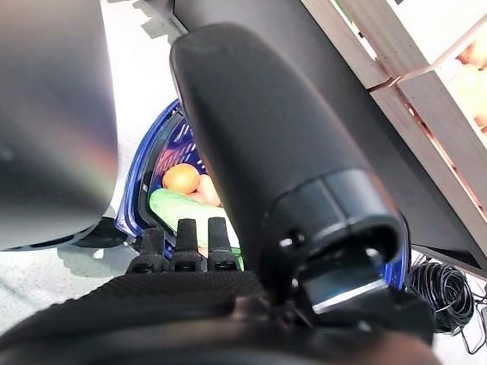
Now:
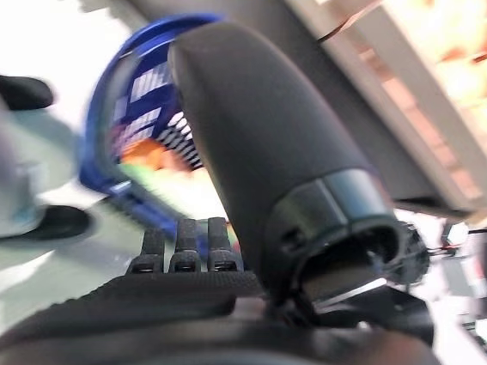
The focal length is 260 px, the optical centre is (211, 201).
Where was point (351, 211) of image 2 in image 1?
on the gripper
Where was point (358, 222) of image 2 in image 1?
on the gripper
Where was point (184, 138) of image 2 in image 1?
hidden
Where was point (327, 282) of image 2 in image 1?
on the gripper
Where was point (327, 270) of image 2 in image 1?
on the gripper
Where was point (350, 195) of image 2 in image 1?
on the gripper
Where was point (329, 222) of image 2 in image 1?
on the gripper
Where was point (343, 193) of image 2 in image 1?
on the gripper
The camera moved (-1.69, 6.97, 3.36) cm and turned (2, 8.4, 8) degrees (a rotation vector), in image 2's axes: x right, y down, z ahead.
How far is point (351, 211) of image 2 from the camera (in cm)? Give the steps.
Same point in image 1: it moves with the camera, so can't triangulate
Depth ≈ 5.1 cm
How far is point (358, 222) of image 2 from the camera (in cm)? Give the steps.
Same point in image 1: it moves with the camera, so can't triangulate
Depth ≈ 5.1 cm
